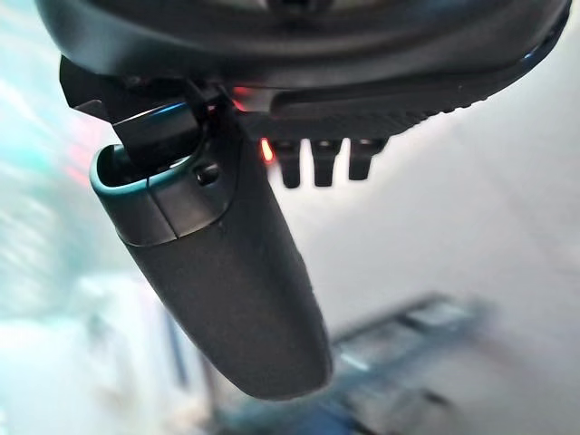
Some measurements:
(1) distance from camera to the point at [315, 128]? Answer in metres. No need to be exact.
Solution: 0.08 metres
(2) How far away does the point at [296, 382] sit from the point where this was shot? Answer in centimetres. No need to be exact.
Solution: 9 centimetres
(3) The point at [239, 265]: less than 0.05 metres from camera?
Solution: Nope
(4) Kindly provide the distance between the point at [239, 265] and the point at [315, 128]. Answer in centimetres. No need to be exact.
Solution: 5 centimetres
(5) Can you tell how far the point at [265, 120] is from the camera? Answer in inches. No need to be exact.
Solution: 3 inches
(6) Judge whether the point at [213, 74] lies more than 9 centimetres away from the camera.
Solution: Nope
